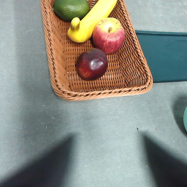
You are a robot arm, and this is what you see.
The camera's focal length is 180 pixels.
Query: Sideways and up-down adjustment to point the claw at the apple at (108, 35)?
A) 0 cm left, 6 cm down B) 0 cm left, 6 cm up
Result: B)
Query: Compute the distance from the fingertips to the basket at (58, 74).
A) 11 cm B) 6 cm C) 3 cm D) 22 cm
Result: D)
Query: Is it the plum at (91, 64) or the banana at (90, 19) that's closer to the gripper fingers?
A) the banana B) the plum
Result: B)
Query: Ignoring left-right and up-down, how far ahead of the fingers along the gripper's axis is the apple at (108, 35)?
A) 27 cm B) 18 cm
Result: A)
